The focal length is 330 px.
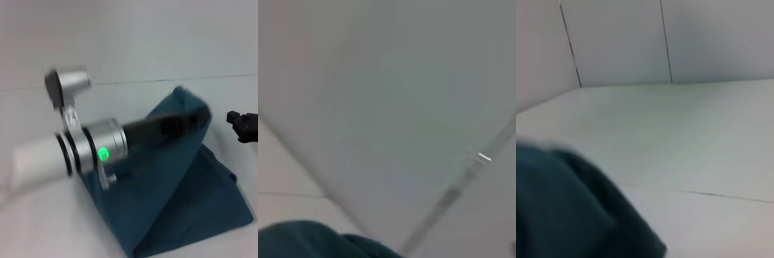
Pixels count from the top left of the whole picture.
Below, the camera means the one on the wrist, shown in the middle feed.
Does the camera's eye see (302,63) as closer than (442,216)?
No

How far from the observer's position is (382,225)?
677 millimetres

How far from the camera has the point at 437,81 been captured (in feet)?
2.302

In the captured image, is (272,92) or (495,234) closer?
(495,234)

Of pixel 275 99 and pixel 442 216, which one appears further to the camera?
pixel 275 99

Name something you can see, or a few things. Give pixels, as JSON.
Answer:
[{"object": "shirt", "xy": [304, 239]}]

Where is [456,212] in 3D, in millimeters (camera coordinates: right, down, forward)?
(135, 163, 646)

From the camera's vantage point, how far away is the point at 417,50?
72.5cm

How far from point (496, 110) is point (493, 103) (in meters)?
0.015

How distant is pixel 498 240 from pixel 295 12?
0.689m

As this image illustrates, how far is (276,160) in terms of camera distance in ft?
2.186

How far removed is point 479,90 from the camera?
26.65 inches

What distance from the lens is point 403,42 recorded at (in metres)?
0.735

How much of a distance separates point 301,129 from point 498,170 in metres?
0.440

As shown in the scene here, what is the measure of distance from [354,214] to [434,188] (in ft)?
0.584

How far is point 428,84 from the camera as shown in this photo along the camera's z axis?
2.315ft

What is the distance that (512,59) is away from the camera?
671 millimetres

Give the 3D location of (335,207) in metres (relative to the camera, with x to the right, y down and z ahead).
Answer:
(-0.109, 0.168, 0.694)
